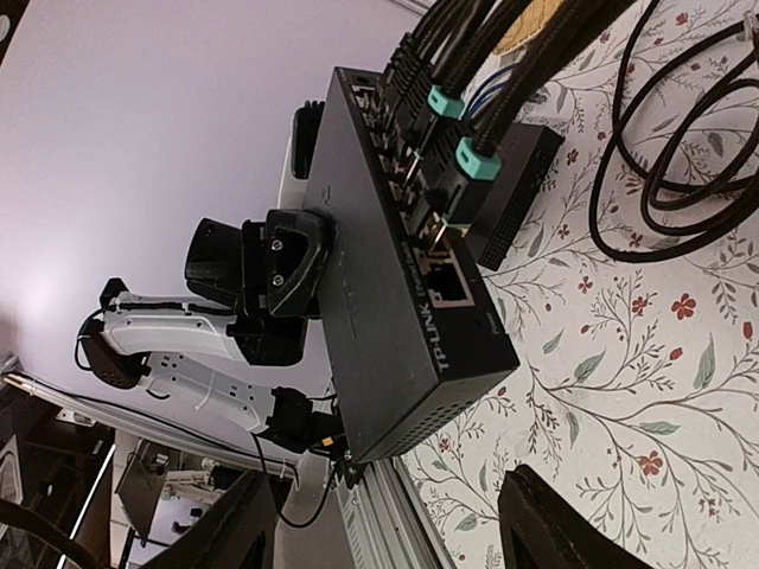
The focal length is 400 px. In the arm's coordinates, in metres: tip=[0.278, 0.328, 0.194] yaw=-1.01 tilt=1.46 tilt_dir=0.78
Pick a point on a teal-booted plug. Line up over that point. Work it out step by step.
Teal-booted plug: pixel (478, 166)
Going straight down, the gripper lands at: (699, 497)
Offset right in the picture ≈ 0.067 m, ignoring height (the point only appears left of the landing spot because of the viewpoint)
Offset up in the picture ≈ 0.048 m
Picture right, in the arm's axes = (cos(yaw), sin(yaw)) = (cos(-1.01), sin(-1.01)) = (0.532, -0.847)
Picture up, in the arm's axes = (-sin(yaw), cos(yaw)) = (0.847, 0.532)
Move = offset right × picture right + offset up × picture up = 0.067 × (0.532, -0.847) + 0.048 × (0.847, 0.532) = (0.076, -0.031) m
New position = tip + move = (0.278, 0.328) + (0.076, -0.031) = (0.354, 0.297) m
Length of the move = √(0.076² + (-0.031)²) = 0.082 m
Lined up already (within 0.02 m)? 0.082 ≥ 0.02, so no
